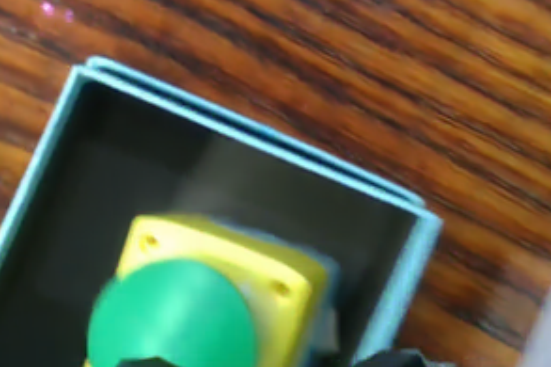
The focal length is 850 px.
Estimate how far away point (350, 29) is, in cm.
37.9
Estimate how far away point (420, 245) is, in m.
0.312
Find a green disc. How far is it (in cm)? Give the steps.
Position in the image: (170, 311)
Endpoints: (94, 306), (257, 337)
Size in pixels = sqrt((257 - 94)**2 + (337 - 306)**2) = 166 px
Real size ~ 5.6 cm
Distance = focal length * real size / size in pixels = 850 * 5.6 / 166 = 28.7 cm
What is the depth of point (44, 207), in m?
0.361
